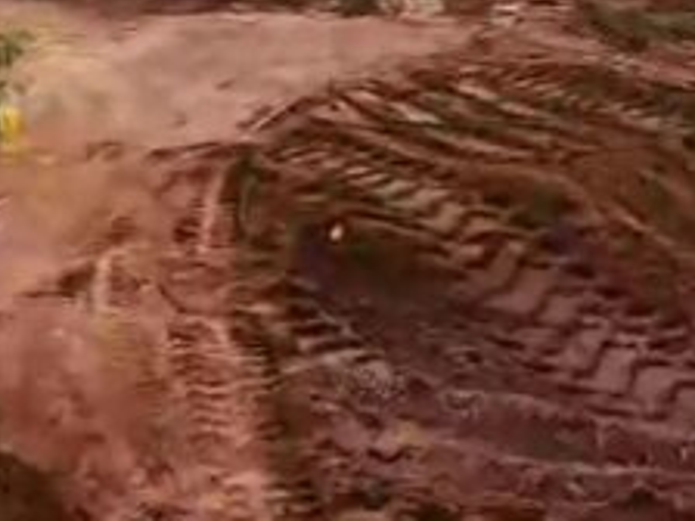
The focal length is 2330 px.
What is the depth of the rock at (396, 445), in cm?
866.4
